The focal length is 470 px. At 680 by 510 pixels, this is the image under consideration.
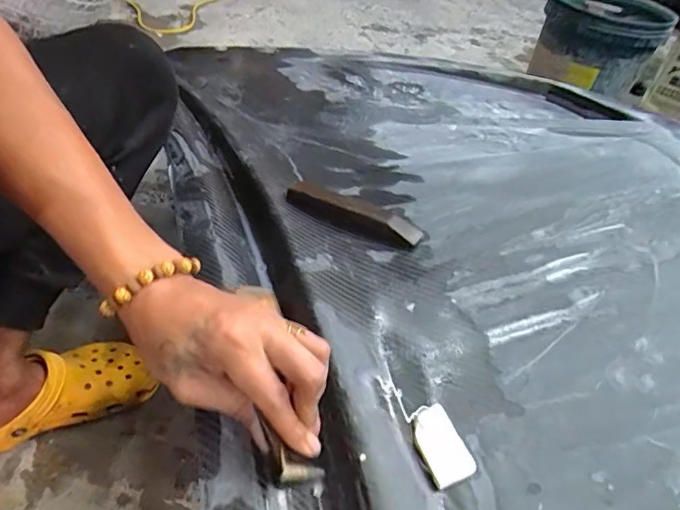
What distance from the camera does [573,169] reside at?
1.581 ft

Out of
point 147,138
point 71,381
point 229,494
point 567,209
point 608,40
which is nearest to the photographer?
point 229,494

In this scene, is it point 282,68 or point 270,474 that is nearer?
point 270,474

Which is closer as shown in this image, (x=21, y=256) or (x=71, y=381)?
(x=21, y=256)

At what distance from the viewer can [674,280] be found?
1.221 ft

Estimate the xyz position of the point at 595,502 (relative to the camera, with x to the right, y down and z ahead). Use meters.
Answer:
(0.150, 0.145, 0.275)

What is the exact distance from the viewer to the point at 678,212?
426 mm

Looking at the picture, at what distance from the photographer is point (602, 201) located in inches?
17.50

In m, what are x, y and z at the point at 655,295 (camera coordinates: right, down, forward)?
(0.242, 0.031, 0.364)

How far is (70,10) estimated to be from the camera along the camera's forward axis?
127.6 centimetres

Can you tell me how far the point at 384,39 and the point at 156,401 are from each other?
1.538 metres

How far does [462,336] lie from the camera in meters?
0.360

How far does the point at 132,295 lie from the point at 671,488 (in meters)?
0.344

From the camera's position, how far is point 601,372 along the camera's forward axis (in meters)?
0.326

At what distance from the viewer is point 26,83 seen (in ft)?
0.993

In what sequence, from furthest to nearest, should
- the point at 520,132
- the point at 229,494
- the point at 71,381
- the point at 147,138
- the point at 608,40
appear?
the point at 608,40 > the point at 520,132 > the point at 71,381 > the point at 147,138 > the point at 229,494

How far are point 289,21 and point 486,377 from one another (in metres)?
1.859

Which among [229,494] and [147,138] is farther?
[147,138]

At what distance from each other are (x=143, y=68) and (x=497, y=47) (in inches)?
69.14

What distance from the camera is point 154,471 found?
569 mm

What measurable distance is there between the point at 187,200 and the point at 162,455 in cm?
33.9

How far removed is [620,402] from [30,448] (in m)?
0.643

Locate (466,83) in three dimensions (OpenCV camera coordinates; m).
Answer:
(0.204, -0.276, 0.764)
